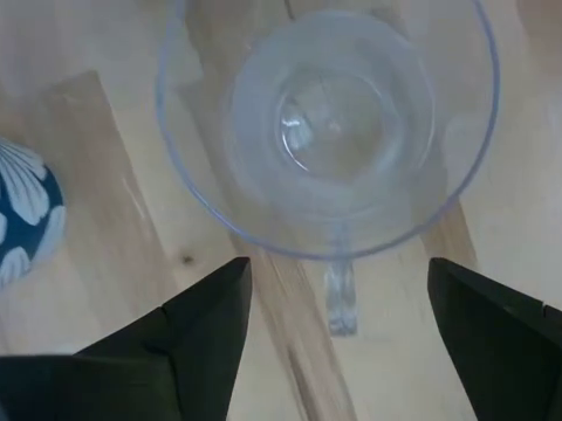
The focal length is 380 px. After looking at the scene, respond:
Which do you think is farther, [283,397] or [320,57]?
[283,397]

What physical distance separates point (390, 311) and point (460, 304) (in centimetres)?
8.4

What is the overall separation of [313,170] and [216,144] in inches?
1.73

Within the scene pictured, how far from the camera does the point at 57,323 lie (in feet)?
0.627

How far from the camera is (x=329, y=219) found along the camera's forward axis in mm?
166

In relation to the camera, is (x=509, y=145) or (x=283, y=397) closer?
(x=509, y=145)

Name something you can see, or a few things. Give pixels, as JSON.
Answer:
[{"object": "clear glass", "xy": [328, 129]}]

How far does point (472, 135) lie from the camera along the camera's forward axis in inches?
6.03

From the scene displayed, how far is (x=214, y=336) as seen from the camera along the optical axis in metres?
0.073

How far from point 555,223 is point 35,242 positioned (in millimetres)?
218

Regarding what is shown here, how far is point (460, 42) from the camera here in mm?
150

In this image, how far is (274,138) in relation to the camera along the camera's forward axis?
0.542 ft

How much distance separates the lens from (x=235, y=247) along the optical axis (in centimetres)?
17.3

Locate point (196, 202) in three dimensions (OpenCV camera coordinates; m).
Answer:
(-0.037, -0.003, 0.174)

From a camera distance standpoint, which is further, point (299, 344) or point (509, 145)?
point (299, 344)

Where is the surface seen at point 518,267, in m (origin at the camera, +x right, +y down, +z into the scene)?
(0.103, 0.025, 0.156)

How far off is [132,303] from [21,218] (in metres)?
0.060

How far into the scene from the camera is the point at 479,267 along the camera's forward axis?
0.520 ft
